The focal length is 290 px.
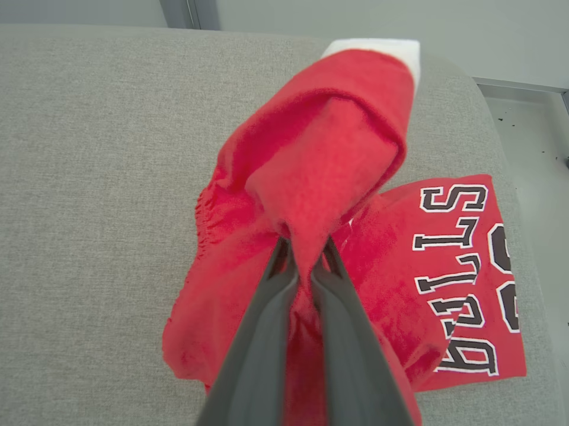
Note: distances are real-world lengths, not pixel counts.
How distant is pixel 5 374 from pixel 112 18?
664mm

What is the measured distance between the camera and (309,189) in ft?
0.280

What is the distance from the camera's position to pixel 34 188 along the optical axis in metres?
0.232

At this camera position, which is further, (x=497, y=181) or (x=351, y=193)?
(x=497, y=181)

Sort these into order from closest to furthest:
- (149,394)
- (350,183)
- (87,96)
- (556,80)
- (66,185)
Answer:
(350,183), (149,394), (66,185), (87,96), (556,80)

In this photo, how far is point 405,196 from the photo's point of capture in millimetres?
223

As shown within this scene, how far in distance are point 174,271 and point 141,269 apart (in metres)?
0.024

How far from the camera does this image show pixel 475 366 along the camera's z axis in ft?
0.659

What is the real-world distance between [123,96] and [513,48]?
0.827 meters

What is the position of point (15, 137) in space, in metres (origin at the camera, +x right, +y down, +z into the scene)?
(-0.232, -0.065, 0.248)

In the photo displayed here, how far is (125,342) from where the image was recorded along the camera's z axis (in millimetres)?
204

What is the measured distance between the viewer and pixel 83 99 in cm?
26.9

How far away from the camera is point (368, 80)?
0.311ft

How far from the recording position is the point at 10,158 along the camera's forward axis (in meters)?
0.240

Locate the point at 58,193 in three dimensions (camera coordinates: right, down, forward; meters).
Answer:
(-0.180, -0.016, 0.232)

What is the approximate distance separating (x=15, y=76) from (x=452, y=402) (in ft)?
1.573

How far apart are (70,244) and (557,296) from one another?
89.8cm

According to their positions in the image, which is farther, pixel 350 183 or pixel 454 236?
pixel 454 236

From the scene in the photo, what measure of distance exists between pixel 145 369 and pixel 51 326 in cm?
7.3

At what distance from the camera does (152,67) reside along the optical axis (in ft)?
0.962

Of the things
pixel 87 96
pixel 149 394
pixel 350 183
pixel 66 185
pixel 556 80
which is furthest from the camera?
pixel 556 80

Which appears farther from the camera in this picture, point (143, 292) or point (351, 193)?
point (143, 292)

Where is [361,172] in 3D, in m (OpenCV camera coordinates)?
(0.024, -0.013, 0.090)
